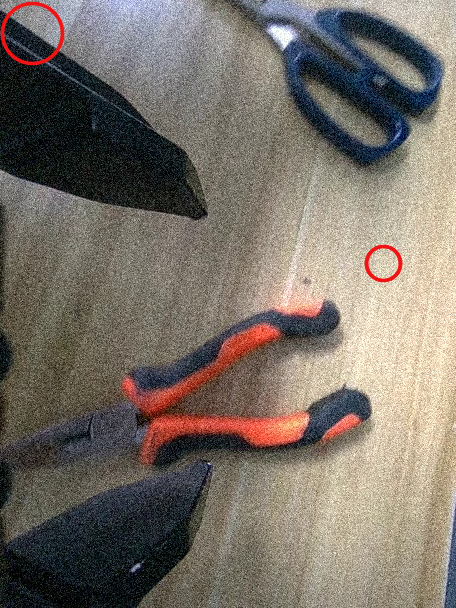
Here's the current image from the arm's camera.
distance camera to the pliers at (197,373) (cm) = 14.6
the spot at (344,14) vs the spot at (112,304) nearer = spot at (112,304)
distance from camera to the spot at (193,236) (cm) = 17.1
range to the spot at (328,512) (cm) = 15.9
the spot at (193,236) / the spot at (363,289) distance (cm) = 8.6
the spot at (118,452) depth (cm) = 14.8
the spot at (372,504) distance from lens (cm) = 16.3
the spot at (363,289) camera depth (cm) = 18.1
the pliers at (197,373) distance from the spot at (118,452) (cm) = 4.5
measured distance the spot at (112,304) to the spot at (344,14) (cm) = 19.9
